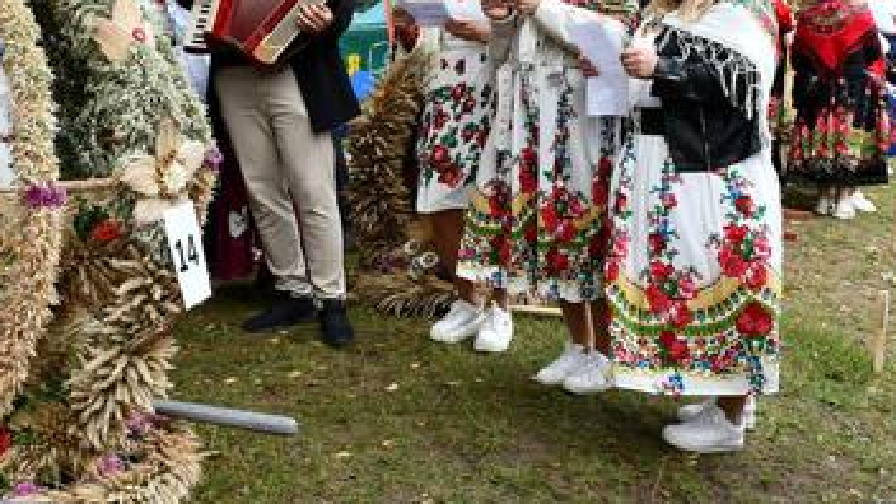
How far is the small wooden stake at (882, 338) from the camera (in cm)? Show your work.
Edges: (886, 289), (875, 375)
Actual size: about 40.8 cm
Size in the image = sqrt((886 - 875)^2 + (375 - 289)^2) = 87 px
Focal length: about 1190 px
Depth = focal length * actual size / size in the image = 1190 * 40.8 / 87 = 558.1 cm
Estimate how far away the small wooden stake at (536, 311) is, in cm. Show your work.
Edges: (512, 309), (561, 313)
Actual size: about 26.0 cm
Size in the image = sqrt((561 - 512)^2 + (313 - 309)^2) = 49 px
Depth = focal length * actual size / size in the image = 1190 * 26.0 / 49 = 631.4 cm
